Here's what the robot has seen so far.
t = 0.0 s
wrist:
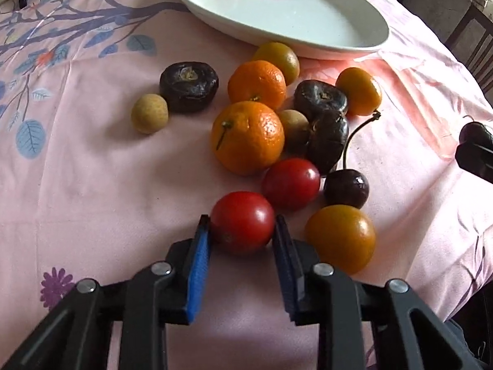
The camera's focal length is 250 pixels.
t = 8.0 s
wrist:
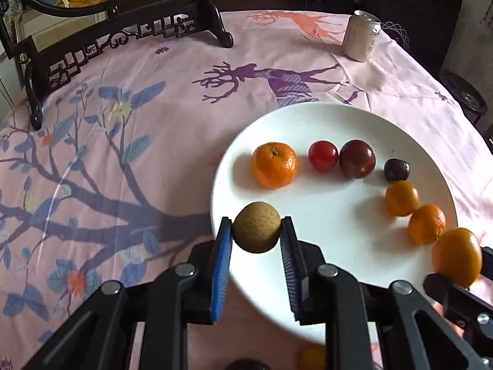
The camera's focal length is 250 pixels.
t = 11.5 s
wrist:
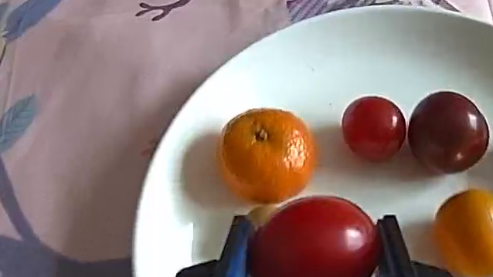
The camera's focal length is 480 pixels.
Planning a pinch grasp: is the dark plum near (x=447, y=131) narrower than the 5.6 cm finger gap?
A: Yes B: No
A: Yes
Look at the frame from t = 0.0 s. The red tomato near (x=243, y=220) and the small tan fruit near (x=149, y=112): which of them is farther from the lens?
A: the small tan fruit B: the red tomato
A: the small tan fruit
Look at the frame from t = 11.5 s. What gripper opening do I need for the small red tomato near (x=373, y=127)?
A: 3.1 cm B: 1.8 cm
A: 3.1 cm
